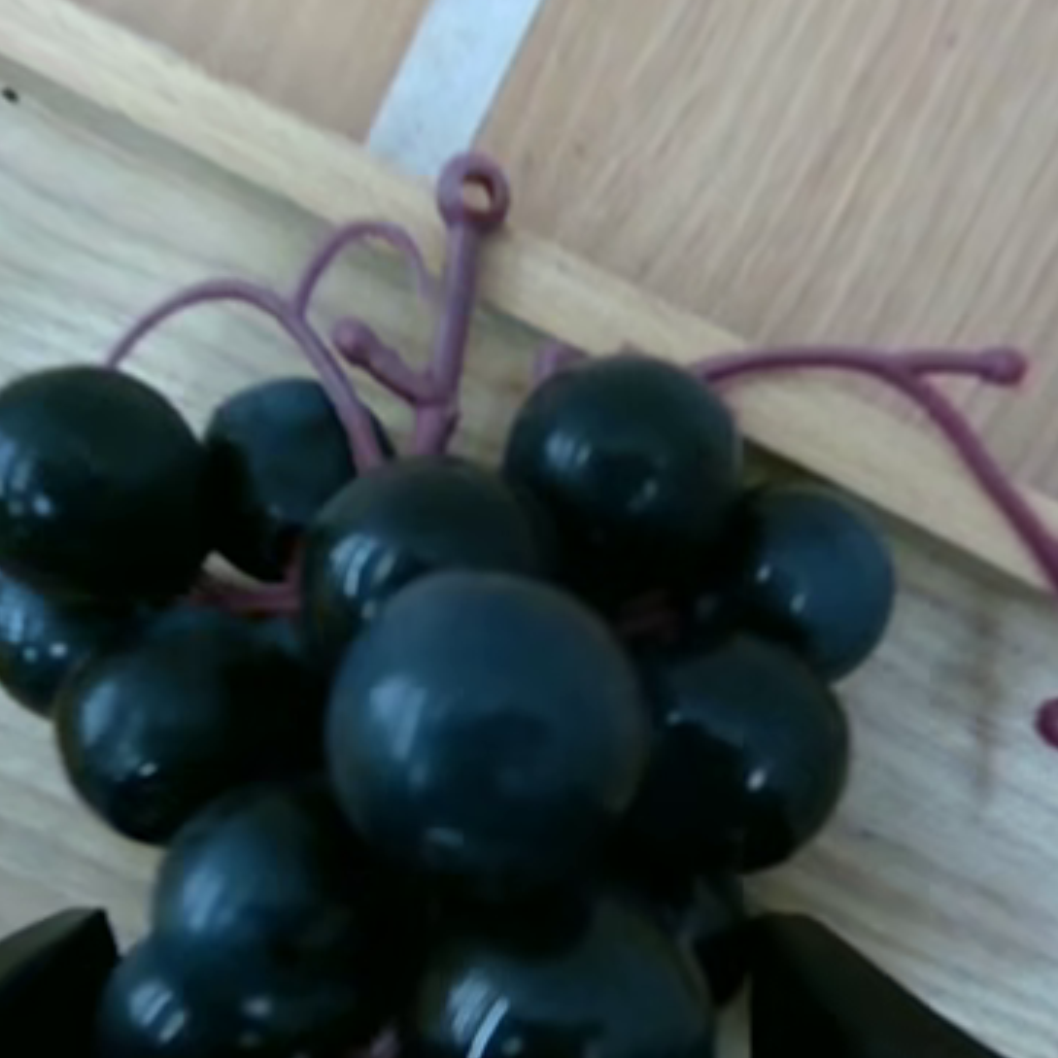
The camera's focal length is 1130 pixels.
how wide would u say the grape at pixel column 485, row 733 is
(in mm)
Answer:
21 mm
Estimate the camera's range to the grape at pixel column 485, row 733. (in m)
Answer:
0.068 m
